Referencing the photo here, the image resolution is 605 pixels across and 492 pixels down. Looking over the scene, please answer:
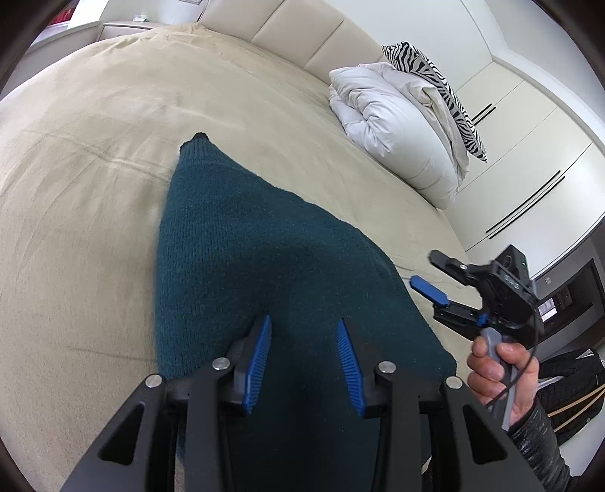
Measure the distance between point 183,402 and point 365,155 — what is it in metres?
0.674

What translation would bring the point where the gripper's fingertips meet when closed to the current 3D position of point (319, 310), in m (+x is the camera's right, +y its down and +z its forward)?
(0.011, 0.000, 0.025)

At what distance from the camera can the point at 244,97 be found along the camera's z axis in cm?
32.5

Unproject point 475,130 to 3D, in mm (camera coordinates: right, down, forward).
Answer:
(679, -507, 619)

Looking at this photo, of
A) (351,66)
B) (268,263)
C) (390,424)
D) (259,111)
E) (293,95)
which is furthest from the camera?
(351,66)

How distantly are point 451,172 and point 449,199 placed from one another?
0.168 m

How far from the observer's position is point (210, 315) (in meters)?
0.106

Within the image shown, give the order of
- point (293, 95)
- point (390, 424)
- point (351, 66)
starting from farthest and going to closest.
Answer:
point (351, 66), point (293, 95), point (390, 424)

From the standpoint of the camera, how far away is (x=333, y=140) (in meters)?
0.482

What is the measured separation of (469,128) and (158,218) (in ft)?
3.254

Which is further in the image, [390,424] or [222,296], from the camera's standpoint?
[222,296]

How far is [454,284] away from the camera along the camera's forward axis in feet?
1.758

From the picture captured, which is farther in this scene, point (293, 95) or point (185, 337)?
point (293, 95)

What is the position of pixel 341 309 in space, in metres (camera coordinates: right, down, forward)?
(0.028, 0.037, 0.166)

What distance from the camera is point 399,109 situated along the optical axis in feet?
1.859

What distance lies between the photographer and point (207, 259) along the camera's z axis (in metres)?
0.117

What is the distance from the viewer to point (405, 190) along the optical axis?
2.253ft

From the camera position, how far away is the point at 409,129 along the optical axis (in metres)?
0.579

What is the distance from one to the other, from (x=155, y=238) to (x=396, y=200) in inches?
21.68

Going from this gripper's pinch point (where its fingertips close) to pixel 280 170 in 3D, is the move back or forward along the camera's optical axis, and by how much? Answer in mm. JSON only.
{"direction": "forward", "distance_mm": 125}

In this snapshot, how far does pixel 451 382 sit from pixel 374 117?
740 millimetres

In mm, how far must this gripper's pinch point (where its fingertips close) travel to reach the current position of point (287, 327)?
14

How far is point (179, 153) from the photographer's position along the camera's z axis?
0.163 metres

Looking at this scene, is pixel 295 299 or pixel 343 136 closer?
pixel 295 299

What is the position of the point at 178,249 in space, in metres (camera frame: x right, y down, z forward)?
(-0.068, -0.005, 0.113)

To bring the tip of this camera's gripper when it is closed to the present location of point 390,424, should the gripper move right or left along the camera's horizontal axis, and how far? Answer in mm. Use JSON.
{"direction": "right", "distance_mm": 25}

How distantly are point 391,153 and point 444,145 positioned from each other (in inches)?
11.27
